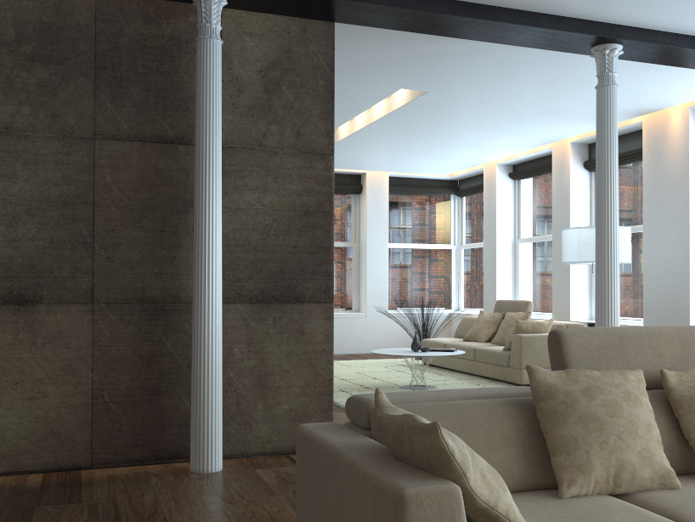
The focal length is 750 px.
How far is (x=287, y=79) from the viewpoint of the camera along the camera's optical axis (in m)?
5.03

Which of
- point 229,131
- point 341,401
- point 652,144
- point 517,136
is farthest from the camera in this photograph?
point 517,136

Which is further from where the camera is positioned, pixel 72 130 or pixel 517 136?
pixel 517 136

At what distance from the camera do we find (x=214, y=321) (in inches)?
178

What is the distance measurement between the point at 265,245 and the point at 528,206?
725cm

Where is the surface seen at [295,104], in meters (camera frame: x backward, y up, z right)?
(-5.05, 1.04, -0.35)

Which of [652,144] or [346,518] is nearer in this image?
[346,518]

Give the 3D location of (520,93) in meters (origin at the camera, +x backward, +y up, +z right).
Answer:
(-7.38, 1.63, 1.69)

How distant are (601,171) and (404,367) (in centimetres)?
517

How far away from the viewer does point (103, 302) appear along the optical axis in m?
4.60

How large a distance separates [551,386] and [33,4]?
12.2 ft

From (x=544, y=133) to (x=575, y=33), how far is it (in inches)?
157

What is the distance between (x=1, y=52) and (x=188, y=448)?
263 centimetres

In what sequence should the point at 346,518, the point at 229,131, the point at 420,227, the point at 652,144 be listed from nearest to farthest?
the point at 346,518, the point at 229,131, the point at 652,144, the point at 420,227

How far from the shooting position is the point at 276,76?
5.01m

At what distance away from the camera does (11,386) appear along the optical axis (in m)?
4.41

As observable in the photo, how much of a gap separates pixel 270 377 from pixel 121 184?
155cm

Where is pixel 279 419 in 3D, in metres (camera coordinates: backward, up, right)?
(-4.94, -1.04, -0.44)

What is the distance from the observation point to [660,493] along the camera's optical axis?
2.60 meters

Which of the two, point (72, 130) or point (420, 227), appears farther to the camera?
point (420, 227)

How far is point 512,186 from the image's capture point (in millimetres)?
11652

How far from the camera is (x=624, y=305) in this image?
9.28 meters

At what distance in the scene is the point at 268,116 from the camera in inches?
196
